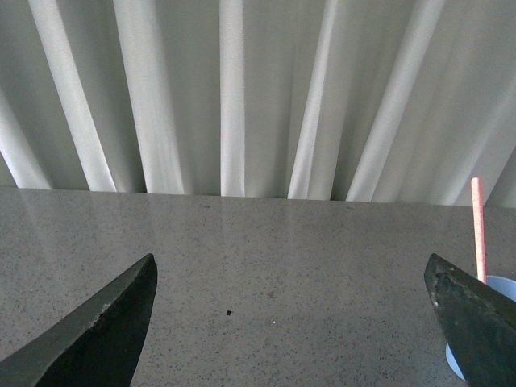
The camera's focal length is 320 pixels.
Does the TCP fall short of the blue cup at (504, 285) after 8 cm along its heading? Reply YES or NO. YES.
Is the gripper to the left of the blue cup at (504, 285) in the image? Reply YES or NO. YES.
